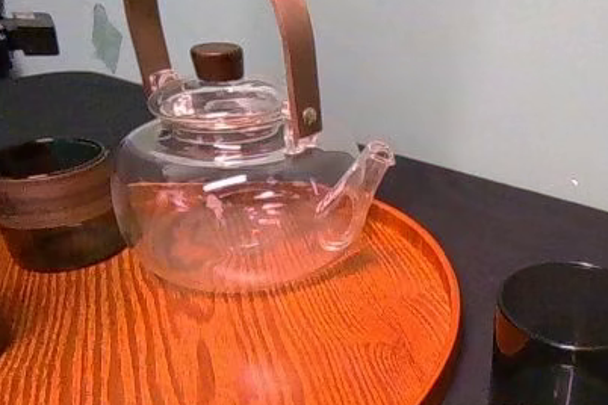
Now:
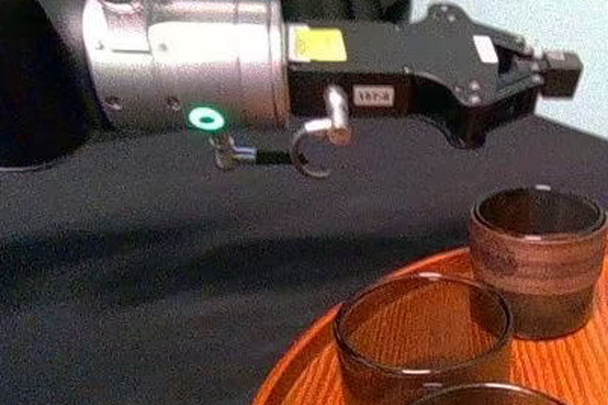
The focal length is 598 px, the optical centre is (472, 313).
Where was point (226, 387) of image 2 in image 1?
out of view
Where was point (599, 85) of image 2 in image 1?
hidden
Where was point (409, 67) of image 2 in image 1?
out of view
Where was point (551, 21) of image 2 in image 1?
out of view
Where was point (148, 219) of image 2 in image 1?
out of view
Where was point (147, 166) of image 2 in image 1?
out of view
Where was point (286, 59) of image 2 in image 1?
out of view
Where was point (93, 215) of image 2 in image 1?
out of view
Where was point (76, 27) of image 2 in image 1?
out of view
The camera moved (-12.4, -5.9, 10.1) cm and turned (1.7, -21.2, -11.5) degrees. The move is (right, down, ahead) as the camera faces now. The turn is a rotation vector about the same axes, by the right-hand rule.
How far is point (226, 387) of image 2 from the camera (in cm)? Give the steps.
In image 1: out of view, so can't triangulate
Estimated depth: about 28.9 cm
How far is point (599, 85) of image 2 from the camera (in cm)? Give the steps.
In image 1: hidden, so can't triangulate
Estimated depth: about 62.4 cm
